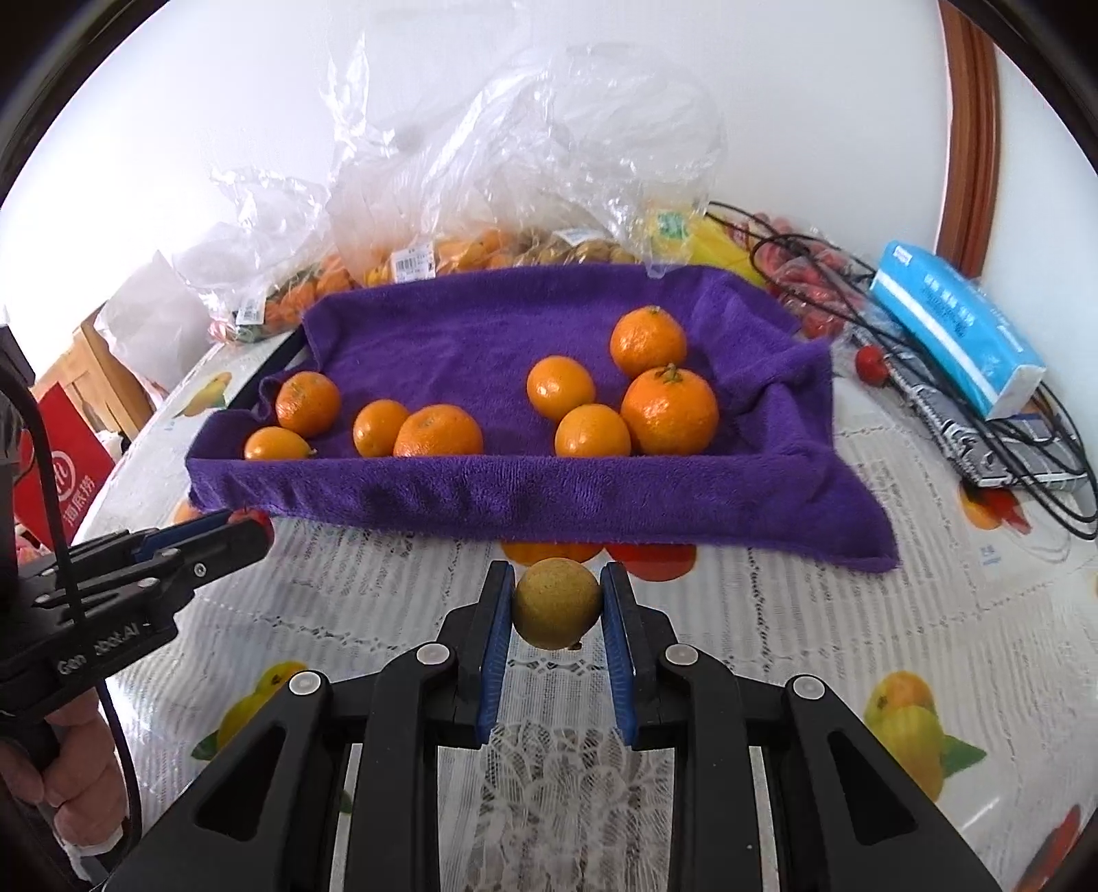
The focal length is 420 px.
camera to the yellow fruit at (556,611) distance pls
10.3 centimetres or so.
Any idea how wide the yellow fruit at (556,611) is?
Approximately 2.3 centimetres.
